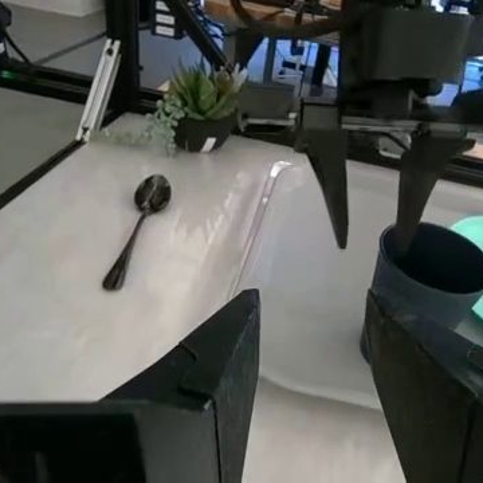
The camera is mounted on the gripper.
how far ahead along the gripper direction is the thin handle
(Unit: cm) Reply in plain English.
Answer: Approximately 25.5 cm.
quick check: the dark spoon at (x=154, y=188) left or right of the tool tip
Reply in plain English.
Answer: left
how far left or right do the fingers have to go to be in line with the thin handle
(Unit: cm) Reply in plain English.
Answer: 15.9 cm to the left, more or less.
what is distance of the dark spoon to the camera
(Unit: cm) Reply in plain English.
Answer: Somewhere near 49.0 cm.
